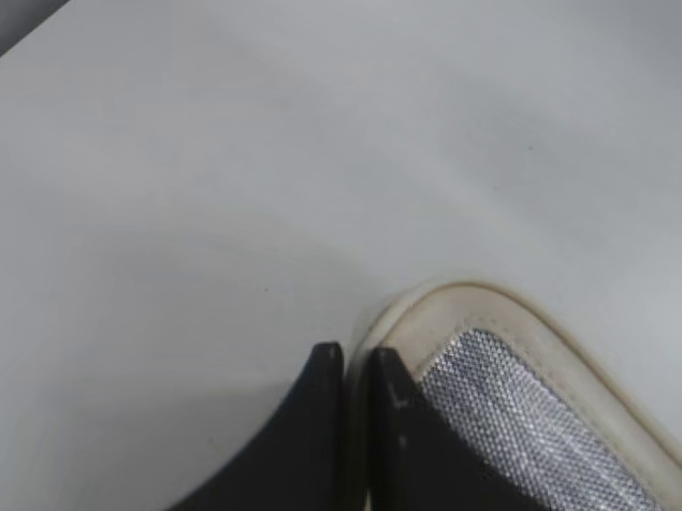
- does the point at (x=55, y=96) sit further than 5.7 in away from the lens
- Yes
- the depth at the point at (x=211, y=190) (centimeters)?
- Maybe 29.7 cm.
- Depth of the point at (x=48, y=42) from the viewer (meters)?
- 0.311 m or so.
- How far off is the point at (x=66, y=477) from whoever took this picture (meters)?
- Around 0.236 m.
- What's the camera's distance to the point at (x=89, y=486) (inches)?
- The depth is 9.3 in.
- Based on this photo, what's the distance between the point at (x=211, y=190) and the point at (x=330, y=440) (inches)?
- I'd say 9.3 in.
